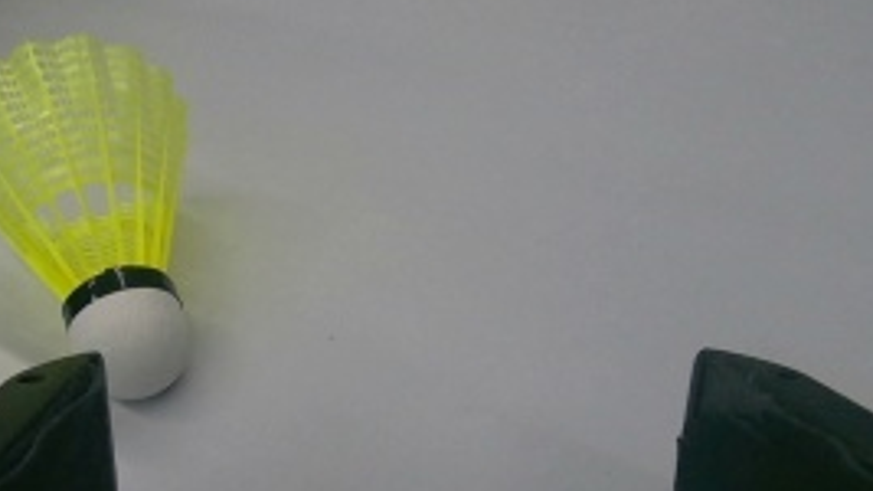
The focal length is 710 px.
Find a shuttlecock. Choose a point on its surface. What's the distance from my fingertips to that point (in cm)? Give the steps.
Where the fingertips would meet: at (391, 381), depth ~ 11.2 cm
Shuttlecock: at (63, 132), depth ~ 16.4 cm
Ahead = object depth - fingertip depth = 16.4 - 11.2 = 5.2 cm
Right of the fingertips ~ -7.2 cm
Down from the fingertips ~ -5.4 cm
Distance = sqrt(ahead**2 + right**2 + down**2) = sqrt(5.2**2 + (-7.2)**2 + (-5.4)**2) = 10.4 cm
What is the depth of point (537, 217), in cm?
20.5
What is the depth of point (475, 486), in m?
0.15
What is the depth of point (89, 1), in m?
0.34
